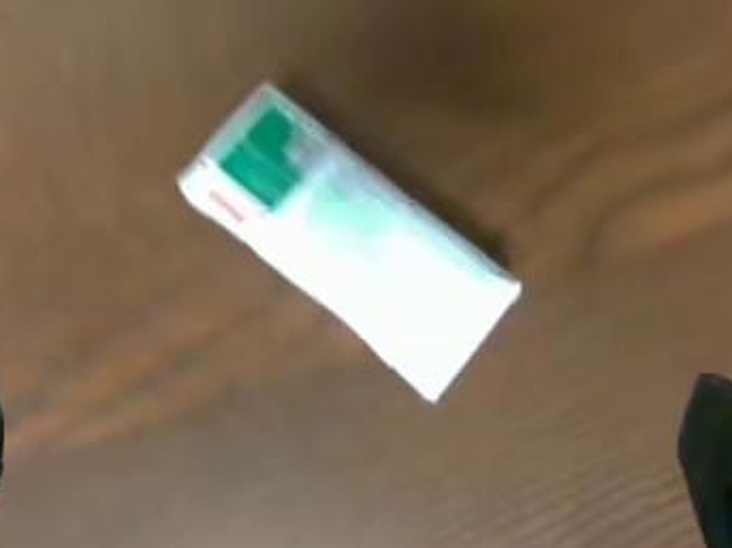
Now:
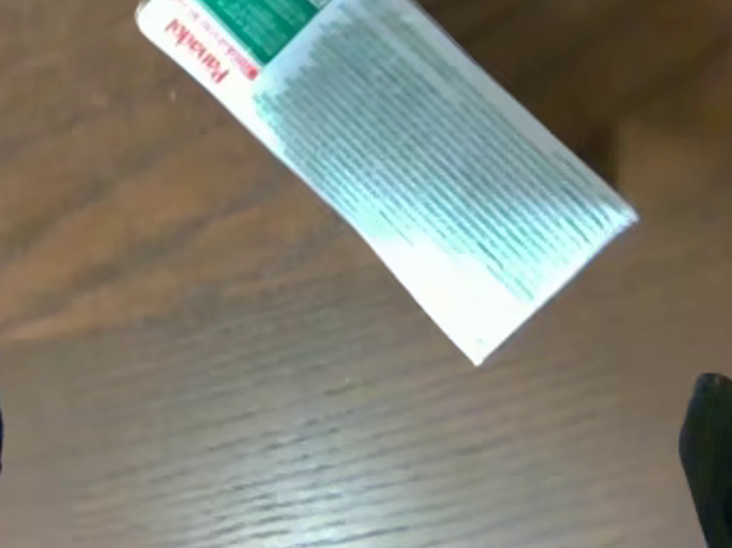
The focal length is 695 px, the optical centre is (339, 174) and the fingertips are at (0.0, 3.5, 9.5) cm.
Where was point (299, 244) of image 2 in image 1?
[298, 342]
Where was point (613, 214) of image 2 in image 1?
[510, 286]
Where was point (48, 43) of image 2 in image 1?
[93, 210]
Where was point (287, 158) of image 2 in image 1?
[293, 273]
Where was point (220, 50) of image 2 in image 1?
[239, 202]
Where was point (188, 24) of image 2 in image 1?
[216, 188]
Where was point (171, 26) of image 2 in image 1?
[204, 190]
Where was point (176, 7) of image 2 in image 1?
[207, 177]
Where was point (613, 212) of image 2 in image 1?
[509, 285]
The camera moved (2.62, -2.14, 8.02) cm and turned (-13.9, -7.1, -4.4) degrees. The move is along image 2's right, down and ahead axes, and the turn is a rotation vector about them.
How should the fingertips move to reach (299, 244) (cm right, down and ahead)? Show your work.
In image 1: (298, 342)
Lens distortion: small
Without the rotation = (298, 342) rotated by (13.9, 7.1, 4.4) degrees = (378, 170)
Parallax in x = 378 − 299 = 79 px
Pixels from centre = 378 − 339 = 39 px
Depth = (focal length × move right − pixels from centre × move ahead) ÷ parallax = (695 × 2.62 − 39 × 8.02) ÷ 79 = (1820.9 − 312.78) ÷ 79 = 1508.12 ÷ 79 = 19.1 cm
Right of the camera = (x − centre x) × depth ÷ focal length = (299 − 339) × 19.1 ÷ 695 = -1.1 cm
Down from the camera = (y − centre y) × depth ÷ focal length = (244 − 174) × 19.1 ÷ 695 = 1.9 cm
Offset = (right, down, depth) − fingertips = (-1.1, 1.9, 19.1) − (0.0, 3.5, 9.5) = (-1.1, -1.6, 9.6) cm
If I closed now, would that point be between the fingertips? no
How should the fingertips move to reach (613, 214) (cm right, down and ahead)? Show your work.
In image 1: (510, 286)
Lens distortion: small
Without the rotation = (510, 286) rotated by (13.9, 7.1, 4.4) degrees = (599, 134)
Parallax in y = 134 − 214 = -80 px
Pixels from centre = 134 − 174 = -40 px
Depth = (focal length × move down − pixels from centre × move ahead) ÷ parallax = (695 × (-2.14) − (-40) × 8.02) ÷ (-80) = (-1487.3 − (-320.8)) ÷ (-80) = -1166.5 ÷ (-80) = 14.6 cm
Right of the camera = (x − centre x) × depth ÷ focal length = (613 − 339) × 14.6 ÷ 695 = 5.8 cm
Down from the camera = (y − centre y) × depth ÷ focal length = (214 − 174) × 14.6 ÷ 695 = 0.8 cm
Offset = (right, down, depth) − fingertips = (5.8, 0.8, 14.6) − (0.0, 3.5, 9.5) = (5.8, -2.7, 5.1) cm
If I closed now, would that point be between the fingertips? no
